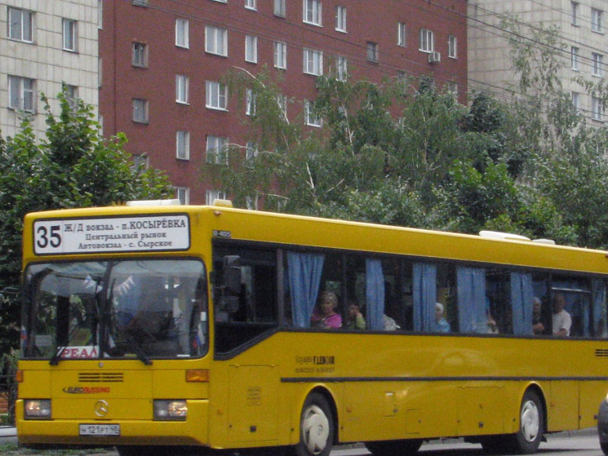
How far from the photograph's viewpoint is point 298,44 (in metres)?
68.7

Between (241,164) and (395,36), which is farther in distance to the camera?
(395,36)

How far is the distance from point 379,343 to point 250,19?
47098mm

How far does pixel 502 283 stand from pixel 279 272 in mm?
5669

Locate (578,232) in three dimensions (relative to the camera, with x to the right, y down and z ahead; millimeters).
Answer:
(6898, 124, 40637)

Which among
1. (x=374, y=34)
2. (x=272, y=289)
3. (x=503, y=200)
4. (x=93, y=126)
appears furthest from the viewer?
(x=374, y=34)

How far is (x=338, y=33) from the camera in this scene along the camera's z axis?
71.1 metres

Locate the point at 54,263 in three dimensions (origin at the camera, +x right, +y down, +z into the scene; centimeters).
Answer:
(-279, 39, 1801)

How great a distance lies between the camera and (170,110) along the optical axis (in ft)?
203

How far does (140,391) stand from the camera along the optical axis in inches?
677

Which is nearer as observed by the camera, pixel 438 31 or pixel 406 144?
pixel 406 144

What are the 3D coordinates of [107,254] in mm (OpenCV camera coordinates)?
(-2150, 294, 17629)

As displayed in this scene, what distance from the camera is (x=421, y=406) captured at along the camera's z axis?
2102 cm

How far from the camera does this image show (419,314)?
21064mm

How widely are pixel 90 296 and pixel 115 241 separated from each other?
0.67 m

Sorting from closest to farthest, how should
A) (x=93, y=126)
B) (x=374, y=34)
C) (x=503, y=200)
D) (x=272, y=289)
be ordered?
(x=272, y=289) < (x=93, y=126) < (x=503, y=200) < (x=374, y=34)

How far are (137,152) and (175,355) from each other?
4382 cm

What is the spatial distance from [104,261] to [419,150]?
137 ft

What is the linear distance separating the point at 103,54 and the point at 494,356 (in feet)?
126

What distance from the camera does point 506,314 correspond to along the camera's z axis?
23.1m

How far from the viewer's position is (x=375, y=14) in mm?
73413

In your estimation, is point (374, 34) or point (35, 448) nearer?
point (35, 448)

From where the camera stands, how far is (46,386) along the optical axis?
58.5 ft
